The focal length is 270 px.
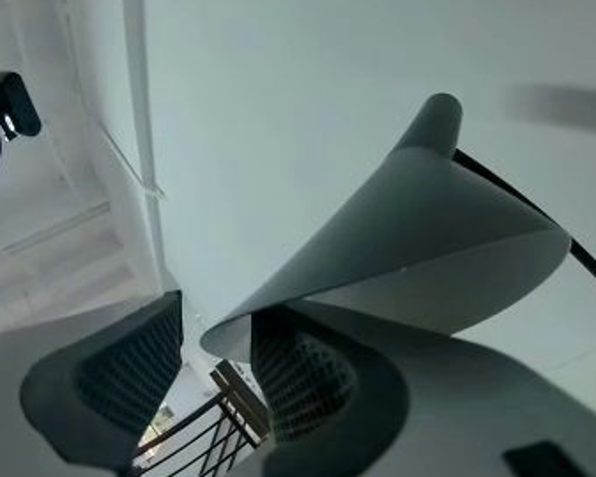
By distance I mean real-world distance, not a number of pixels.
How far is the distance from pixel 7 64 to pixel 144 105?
3.657 feet

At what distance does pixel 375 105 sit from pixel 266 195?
0.347 m

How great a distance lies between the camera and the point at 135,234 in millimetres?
2082

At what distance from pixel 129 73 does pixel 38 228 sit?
2.466m

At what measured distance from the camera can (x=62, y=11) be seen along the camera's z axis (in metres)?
0.711

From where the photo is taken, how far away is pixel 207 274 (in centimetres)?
127.0

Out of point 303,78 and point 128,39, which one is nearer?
point 303,78

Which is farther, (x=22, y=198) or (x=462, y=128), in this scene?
(x=22, y=198)

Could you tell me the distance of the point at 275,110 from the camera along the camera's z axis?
46.8 cm

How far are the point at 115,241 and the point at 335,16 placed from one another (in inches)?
150.39

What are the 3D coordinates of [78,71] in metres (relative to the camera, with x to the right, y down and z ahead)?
(-1.345, -0.995, 1.062)

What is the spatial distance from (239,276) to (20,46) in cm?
173.5

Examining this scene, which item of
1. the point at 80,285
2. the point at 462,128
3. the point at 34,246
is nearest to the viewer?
the point at 462,128

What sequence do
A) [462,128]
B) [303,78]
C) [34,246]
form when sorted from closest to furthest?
[462,128]
[303,78]
[34,246]

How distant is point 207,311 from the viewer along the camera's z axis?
164.9 centimetres

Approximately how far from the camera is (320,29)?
1.056ft

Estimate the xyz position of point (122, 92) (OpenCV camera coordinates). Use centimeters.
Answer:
(-66.4, -54.5, 76.9)

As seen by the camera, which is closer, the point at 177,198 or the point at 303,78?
the point at 303,78

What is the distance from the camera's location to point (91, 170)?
6.237 feet

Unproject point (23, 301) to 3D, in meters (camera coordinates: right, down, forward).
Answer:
(-3.521, 1.160, 2.512)

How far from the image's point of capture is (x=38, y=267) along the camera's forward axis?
2.348 metres

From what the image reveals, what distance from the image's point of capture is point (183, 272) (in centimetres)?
164.1

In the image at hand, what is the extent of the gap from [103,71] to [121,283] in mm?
3845
